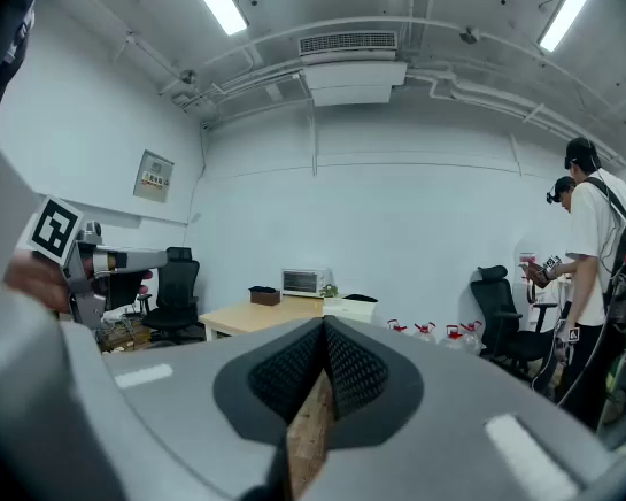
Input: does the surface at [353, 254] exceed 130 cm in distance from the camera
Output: yep
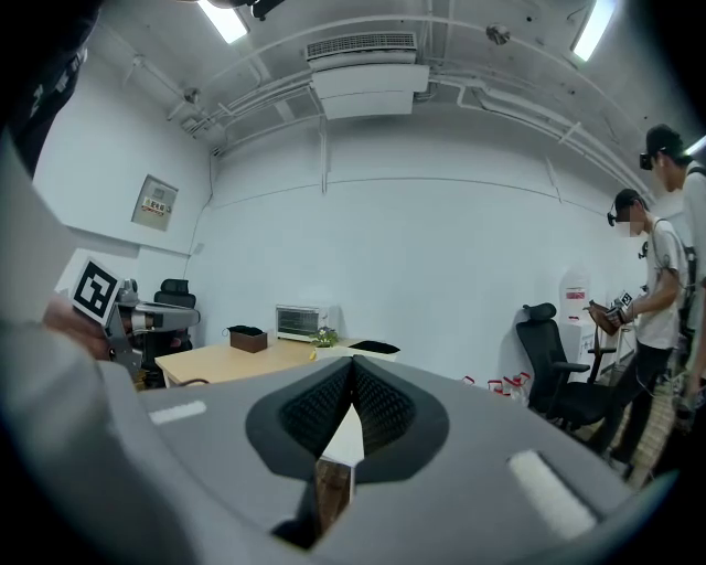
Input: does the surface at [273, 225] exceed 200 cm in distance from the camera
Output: nope
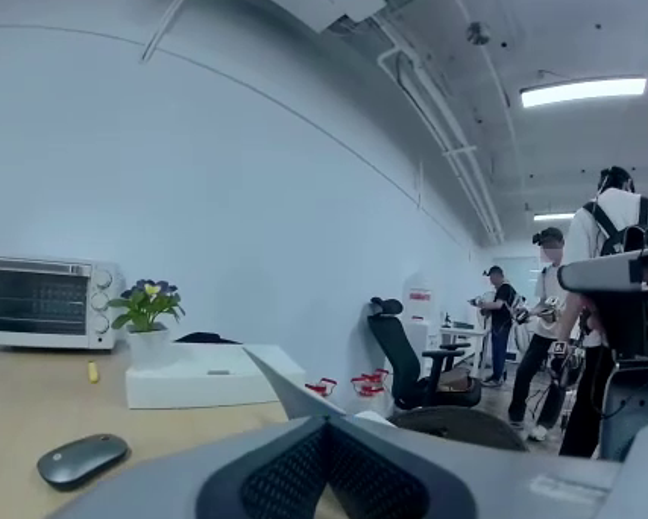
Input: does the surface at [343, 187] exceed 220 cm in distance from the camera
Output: nope
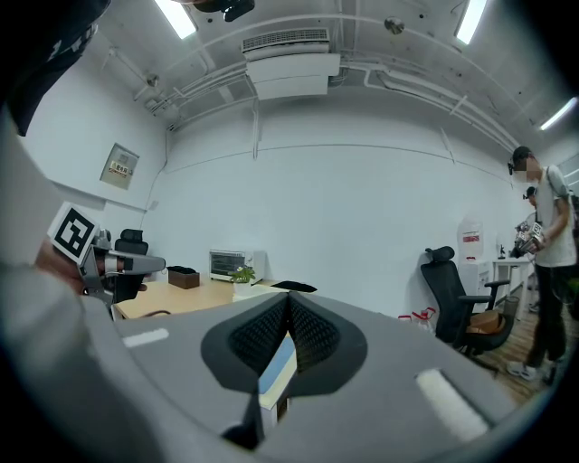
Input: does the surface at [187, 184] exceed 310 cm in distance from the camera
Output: nope
